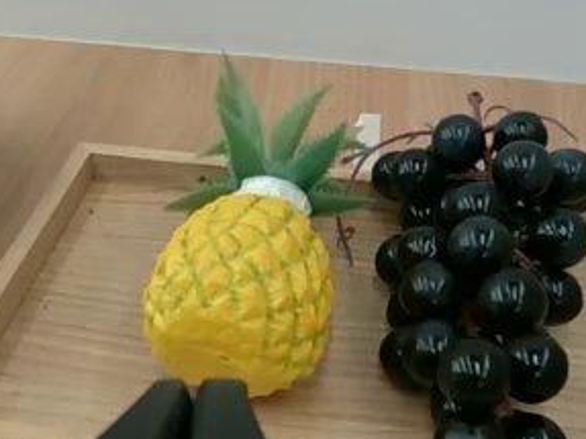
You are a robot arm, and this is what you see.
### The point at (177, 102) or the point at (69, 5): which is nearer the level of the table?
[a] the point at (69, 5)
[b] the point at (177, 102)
b

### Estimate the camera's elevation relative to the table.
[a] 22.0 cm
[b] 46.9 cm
a

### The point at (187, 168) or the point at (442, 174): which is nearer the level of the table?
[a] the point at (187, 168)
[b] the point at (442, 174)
a

